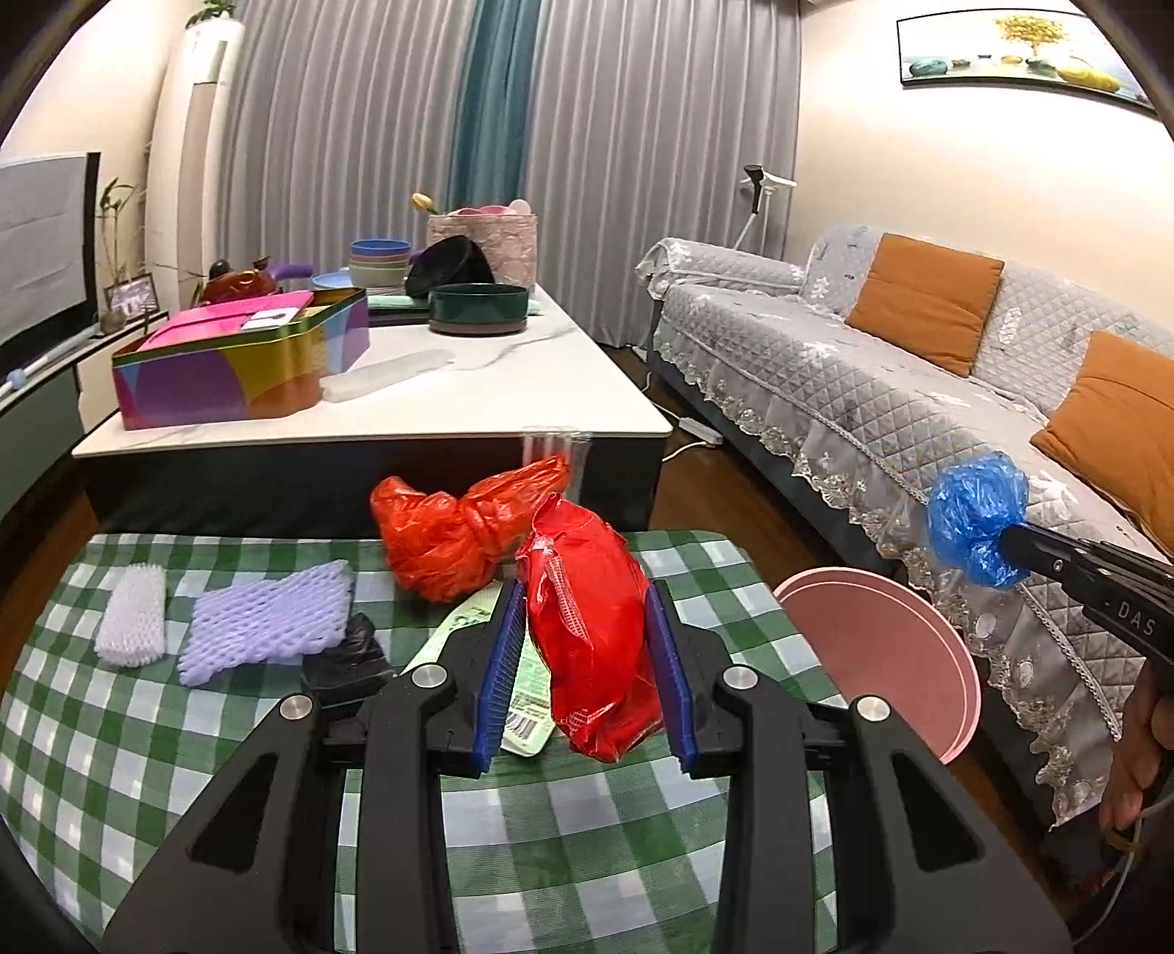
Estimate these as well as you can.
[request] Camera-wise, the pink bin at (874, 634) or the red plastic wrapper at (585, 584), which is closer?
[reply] red plastic wrapper
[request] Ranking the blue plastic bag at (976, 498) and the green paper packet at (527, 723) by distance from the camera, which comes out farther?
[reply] green paper packet
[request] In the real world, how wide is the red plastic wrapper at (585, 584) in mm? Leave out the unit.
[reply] 28
